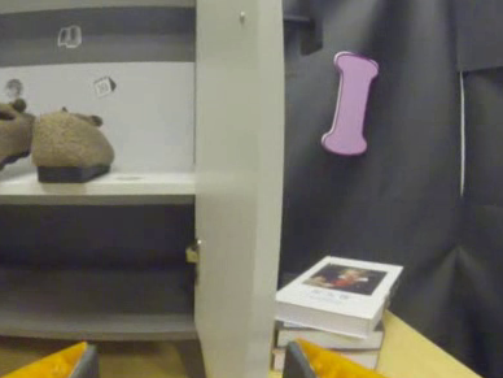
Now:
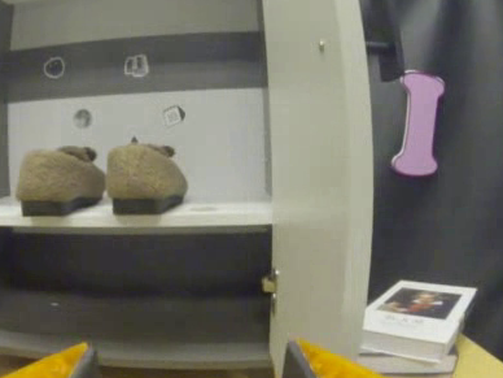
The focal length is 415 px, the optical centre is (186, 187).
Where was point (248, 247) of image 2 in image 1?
[172, 217]
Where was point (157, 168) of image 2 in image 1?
[83, 136]
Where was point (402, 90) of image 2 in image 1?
[336, 70]
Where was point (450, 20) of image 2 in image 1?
[390, 6]
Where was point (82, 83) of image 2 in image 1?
[14, 53]
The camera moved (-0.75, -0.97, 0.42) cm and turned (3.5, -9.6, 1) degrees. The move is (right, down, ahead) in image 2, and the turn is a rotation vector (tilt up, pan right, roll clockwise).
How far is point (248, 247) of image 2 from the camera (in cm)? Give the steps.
Same point in image 1: (172, 217)
Lens distortion: too large to triangulate
Estimated depth ≈ 72.3 cm
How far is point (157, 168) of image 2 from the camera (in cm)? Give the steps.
Same point in image 1: (83, 136)
Lens distortion: too large to triangulate
Estimated depth ≈ 46.2 cm
